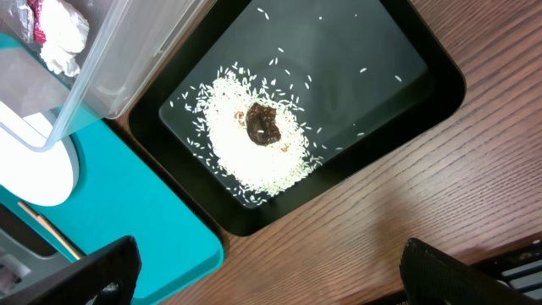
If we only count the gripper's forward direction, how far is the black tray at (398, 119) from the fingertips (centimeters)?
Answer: I'd say 17.1 centimeters.
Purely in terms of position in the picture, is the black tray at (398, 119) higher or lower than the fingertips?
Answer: The black tray at (398, 119) is higher in the picture.
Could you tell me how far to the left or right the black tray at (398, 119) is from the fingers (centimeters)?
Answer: My estimate is 11.9 centimeters right.
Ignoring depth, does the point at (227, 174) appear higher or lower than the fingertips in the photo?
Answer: The point at (227, 174) is higher in the photo.
